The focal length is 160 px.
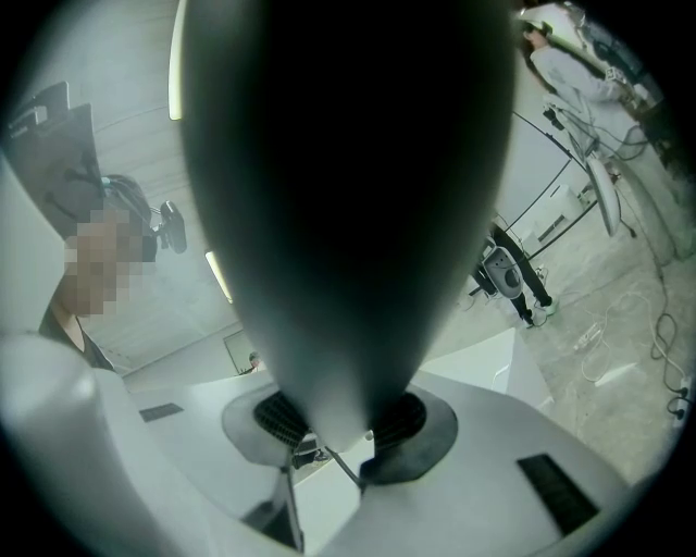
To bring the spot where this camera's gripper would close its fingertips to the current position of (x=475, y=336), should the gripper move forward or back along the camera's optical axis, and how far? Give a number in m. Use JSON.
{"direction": "forward", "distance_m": 1.773}

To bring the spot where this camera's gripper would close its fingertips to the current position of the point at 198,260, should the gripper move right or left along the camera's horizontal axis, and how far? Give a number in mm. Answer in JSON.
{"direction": "left", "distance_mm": 1791}

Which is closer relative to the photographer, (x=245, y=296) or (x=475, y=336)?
(x=245, y=296)

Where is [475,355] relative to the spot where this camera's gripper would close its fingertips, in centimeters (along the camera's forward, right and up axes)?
(62.6, 74.3, -36.8)

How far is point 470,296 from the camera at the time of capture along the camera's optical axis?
10.081 ft

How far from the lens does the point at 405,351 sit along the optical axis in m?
0.06

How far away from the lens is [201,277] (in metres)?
1.81

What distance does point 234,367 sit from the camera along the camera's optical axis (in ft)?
8.33

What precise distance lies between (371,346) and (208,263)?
246.5 centimetres

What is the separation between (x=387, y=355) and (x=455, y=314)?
13.504 feet

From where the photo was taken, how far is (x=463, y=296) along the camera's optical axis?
119.38 inches

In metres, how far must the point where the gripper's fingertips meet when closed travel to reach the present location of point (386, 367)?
0.06

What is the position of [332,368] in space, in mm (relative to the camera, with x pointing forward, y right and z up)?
(58, -5, -33)

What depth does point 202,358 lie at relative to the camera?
7.724 feet

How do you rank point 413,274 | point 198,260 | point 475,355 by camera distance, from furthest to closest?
point 198,260, point 475,355, point 413,274

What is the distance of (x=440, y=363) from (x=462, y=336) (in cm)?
178.1

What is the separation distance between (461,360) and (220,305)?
3.24m

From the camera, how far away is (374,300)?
0.177 feet

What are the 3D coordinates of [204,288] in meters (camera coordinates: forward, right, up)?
(1.958, -2.028, -0.121)

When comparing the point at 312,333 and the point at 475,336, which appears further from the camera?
the point at 475,336

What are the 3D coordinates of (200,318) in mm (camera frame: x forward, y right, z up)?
(2231, -2457, -643)

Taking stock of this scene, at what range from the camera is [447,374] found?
0.88 metres

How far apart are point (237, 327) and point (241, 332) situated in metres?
0.13

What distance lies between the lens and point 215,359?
8.072 ft

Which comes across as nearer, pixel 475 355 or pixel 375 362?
pixel 375 362

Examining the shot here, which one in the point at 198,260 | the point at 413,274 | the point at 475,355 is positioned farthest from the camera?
the point at 198,260

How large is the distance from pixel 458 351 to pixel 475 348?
4.99 inches
